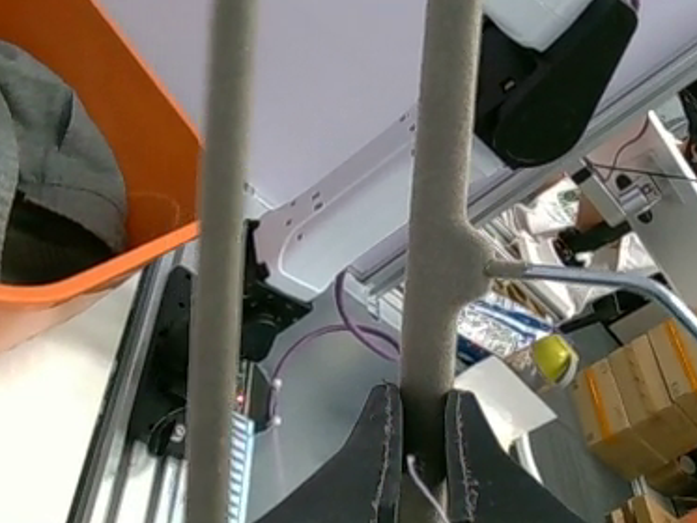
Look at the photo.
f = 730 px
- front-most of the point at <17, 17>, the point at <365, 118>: the point at <17, 17>
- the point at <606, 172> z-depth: 42 inches
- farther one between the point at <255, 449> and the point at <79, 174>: the point at <255, 449>
